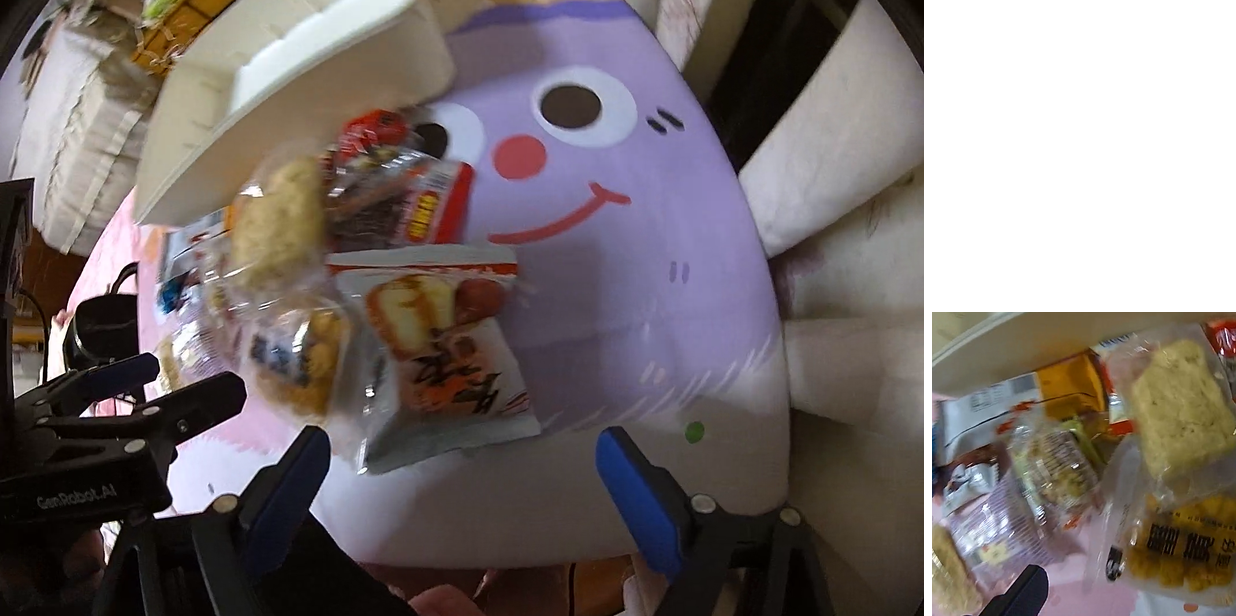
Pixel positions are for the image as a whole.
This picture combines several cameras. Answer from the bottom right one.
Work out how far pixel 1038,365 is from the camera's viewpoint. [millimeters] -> 176 millimeters
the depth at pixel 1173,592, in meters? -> 0.148 meters
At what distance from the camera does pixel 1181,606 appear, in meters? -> 0.164 meters
